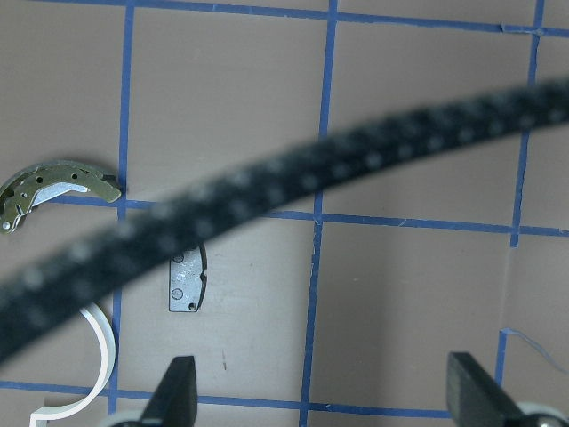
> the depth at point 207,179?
Point 207,179 is at a depth of 0.499 meters.
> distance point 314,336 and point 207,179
Point 314,336 and point 207,179 sit about 0.234 meters from each other.
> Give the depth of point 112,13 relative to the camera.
Along the camera's viewing axis, point 112,13 is 0.486 meters out.
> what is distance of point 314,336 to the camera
The camera is separated from point 314,336 by 0.511 meters.
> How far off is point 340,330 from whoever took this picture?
Point 340,330 appears at a camera distance of 0.511 meters.
